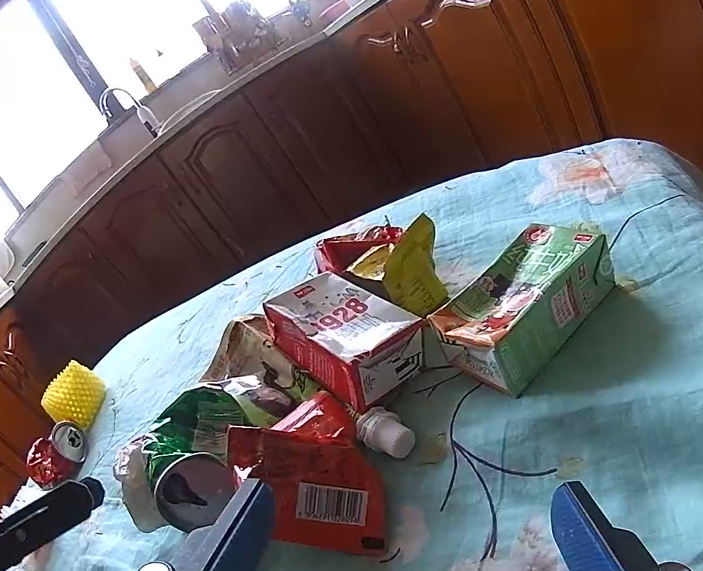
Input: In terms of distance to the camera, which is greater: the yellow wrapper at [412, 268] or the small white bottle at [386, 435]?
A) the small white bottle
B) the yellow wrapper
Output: B
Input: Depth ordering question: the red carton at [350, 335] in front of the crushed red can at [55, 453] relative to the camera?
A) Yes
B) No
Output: A
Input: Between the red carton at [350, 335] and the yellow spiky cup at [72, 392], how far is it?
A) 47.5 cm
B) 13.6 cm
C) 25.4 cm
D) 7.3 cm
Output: A
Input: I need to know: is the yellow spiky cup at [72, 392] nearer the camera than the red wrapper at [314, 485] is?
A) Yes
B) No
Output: B
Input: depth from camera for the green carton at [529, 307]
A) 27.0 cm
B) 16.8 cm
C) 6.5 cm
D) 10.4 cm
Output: B
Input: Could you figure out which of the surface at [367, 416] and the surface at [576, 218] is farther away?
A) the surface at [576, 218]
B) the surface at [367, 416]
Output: A
